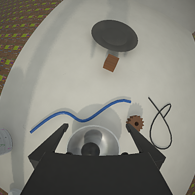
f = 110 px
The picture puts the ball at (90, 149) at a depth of 0.186 m.
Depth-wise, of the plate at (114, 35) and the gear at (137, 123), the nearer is the gear.
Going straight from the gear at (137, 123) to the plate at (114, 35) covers 0.269 m.
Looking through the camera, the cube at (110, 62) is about 0.244 m away.
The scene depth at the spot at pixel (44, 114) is 0.231 m.
